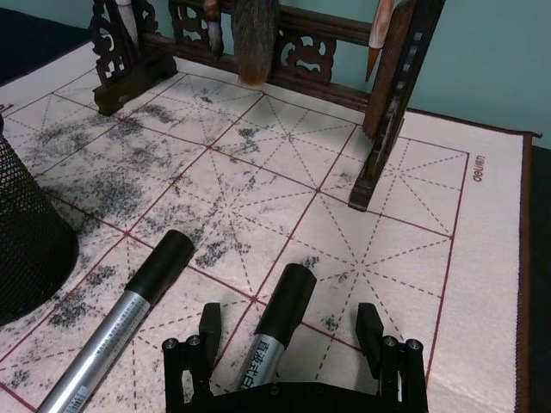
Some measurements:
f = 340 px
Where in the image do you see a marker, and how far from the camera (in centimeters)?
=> (283,297), 18.6 cm
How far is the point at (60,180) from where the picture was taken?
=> 26.3 cm.
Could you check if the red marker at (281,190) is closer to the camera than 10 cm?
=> I don't see a red marker.
